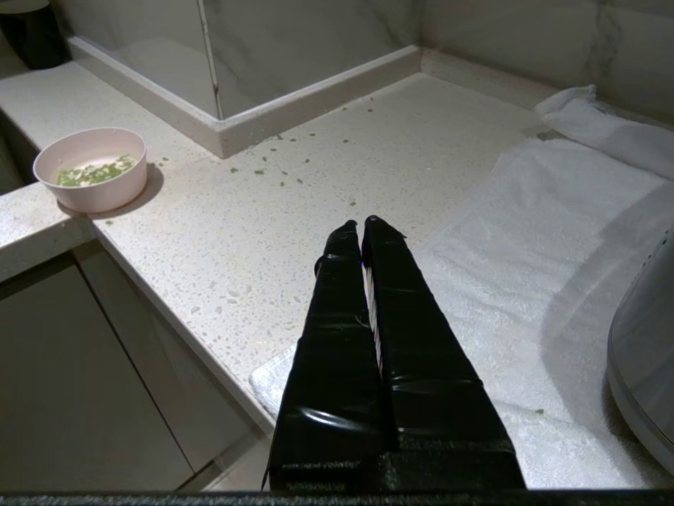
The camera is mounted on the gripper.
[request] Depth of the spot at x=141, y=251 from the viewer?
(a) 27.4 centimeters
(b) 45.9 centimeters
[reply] b
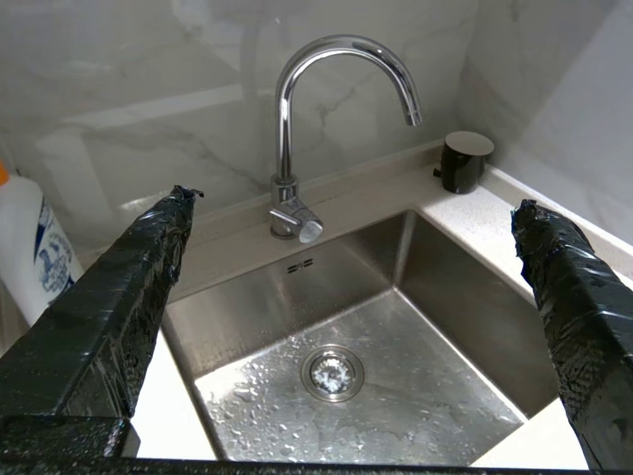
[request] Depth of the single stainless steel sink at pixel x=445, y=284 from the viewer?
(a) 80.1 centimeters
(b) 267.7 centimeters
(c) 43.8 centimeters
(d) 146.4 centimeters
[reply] a
